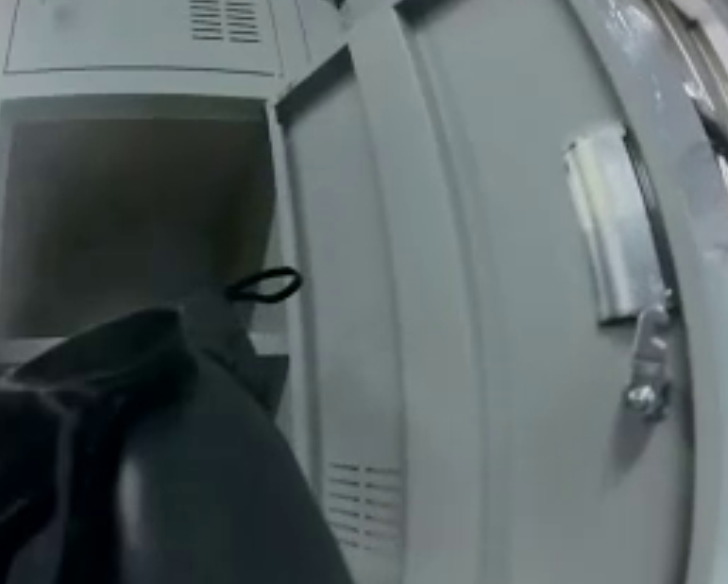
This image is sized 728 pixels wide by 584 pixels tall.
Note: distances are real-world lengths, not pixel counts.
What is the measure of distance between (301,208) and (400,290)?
0.436 feet

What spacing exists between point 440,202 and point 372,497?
7.53 inches

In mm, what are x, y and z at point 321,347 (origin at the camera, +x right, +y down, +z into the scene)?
(-32, 43, 341)

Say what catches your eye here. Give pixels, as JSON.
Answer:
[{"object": "umbrella", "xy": [154, 548]}]

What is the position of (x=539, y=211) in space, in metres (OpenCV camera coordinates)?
(0.094, -0.043, 0.247)

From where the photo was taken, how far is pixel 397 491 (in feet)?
0.89

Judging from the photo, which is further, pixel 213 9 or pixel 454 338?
pixel 213 9

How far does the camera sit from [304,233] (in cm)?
36.4

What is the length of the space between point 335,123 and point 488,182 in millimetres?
140

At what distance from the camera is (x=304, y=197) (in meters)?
0.37

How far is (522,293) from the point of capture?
9.74 inches

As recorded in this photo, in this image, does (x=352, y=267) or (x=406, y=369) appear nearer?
(x=406, y=369)

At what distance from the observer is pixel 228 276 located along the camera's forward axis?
0.64m

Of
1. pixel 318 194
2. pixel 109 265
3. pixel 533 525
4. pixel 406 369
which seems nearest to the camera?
pixel 533 525

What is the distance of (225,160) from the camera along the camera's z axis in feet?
1.60

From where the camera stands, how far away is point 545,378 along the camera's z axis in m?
0.23

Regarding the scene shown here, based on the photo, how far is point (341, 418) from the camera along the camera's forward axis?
31.7 cm

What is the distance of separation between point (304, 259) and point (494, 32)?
0.21 metres
